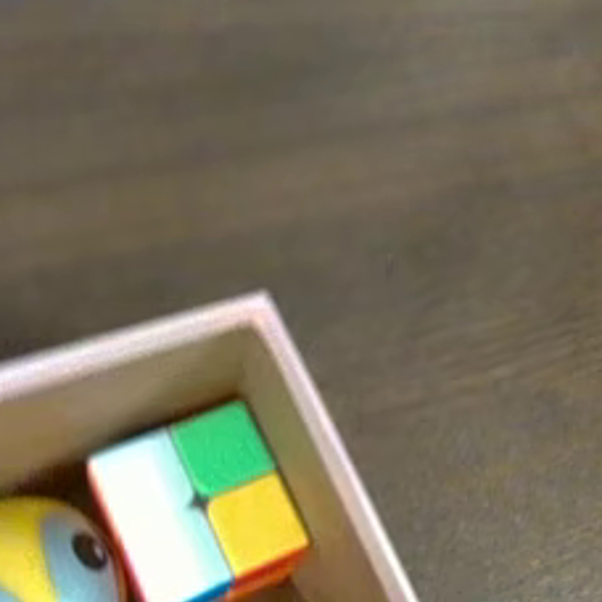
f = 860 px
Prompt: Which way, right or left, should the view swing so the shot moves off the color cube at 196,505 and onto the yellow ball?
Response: left

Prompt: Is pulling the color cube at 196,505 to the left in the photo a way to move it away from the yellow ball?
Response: no

